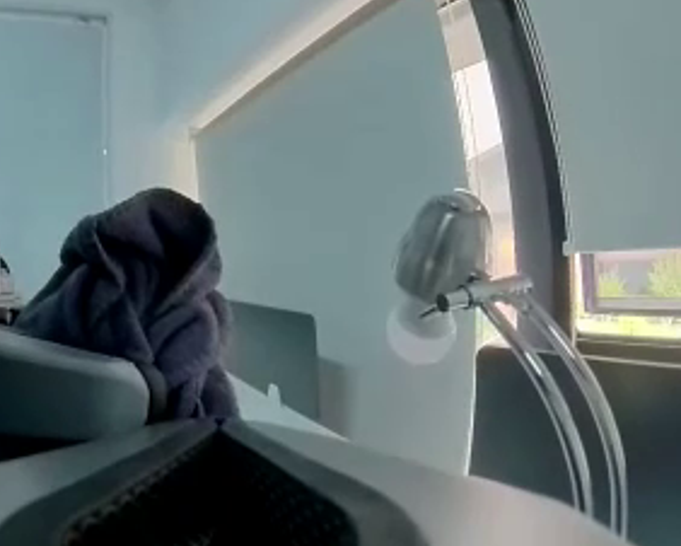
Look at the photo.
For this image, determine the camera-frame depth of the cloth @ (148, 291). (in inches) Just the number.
4.3

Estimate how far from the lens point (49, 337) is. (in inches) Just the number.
3.8

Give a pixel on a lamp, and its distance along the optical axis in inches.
(443, 247), 8.3 inches

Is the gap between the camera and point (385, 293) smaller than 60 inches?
Yes

